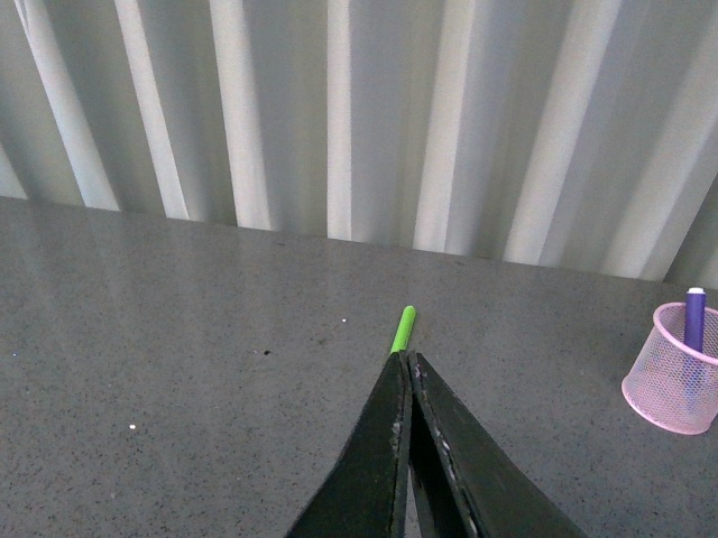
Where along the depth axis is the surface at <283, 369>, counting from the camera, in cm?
47.8 centimeters
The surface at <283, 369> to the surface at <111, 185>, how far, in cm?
51.6 centimeters
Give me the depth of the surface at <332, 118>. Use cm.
62.0 centimeters
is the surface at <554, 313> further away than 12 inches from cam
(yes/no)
Yes
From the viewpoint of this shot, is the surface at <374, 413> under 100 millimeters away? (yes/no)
Yes
